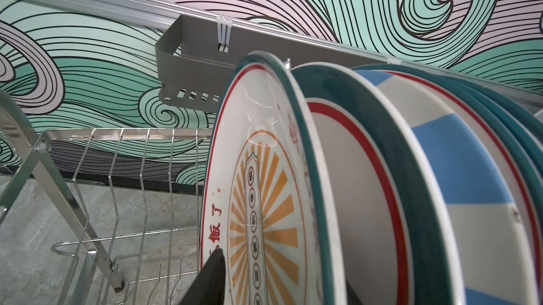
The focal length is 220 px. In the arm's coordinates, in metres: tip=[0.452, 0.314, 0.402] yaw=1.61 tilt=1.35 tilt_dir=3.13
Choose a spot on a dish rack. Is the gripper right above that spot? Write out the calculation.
Dish rack: pixel (47, 158)
Going straight down, the gripper lands at: (265, 259)
Error right in the image: about -0.182 m
Error up in the image: about 0.100 m
Image right, in the arm's axes = (cos(yaw), sin(yaw)) = (cos(1.61), sin(1.61)) = (-0.039, 0.999)
Image up, in the arm's axes = (-sin(yaw), cos(yaw)) = (-0.999, -0.039)
Move = error right * image right + error up * image up = -0.182 * (-0.039, 0.999) + 0.100 * (-0.999, -0.039) = (-0.093, -0.186) m
Target = tip + move = (0.452, 0.314) + (-0.093, -0.186) = (0.359, 0.128) m
Distance to move = sqrt((-0.093)^2 + (-0.186)^2) = 0.208 m
Lined up (within 0.02 m)? 0.208 >= 0.02, so no
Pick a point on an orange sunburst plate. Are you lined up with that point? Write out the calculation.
Orange sunburst plate: pixel (268, 194)
Going straight down, the gripper lands at: (265, 259)
Error right in the image: about 0.002 m
Error up in the image: about 0.036 m
Image right, in the arm's axes = (cos(yaw), sin(yaw)) = (cos(1.61), sin(1.61)) = (-0.039, 0.999)
Image up, in the arm's axes = (-sin(yaw), cos(yaw)) = (-0.999, -0.039)
Move = error right * image right + error up * image up = 0.002 * (-0.039, 0.999) + 0.036 * (-0.999, -0.039) = (-0.036, 0.001) m
Target = tip + move = (0.452, 0.314) + (-0.036, 0.001) = (0.416, 0.315) m
Distance to move = sqrt((-0.036)^2 + 0.001^2) = 0.036 m
Lined up (within 0.02 m)? 0.036 >= 0.02, so no
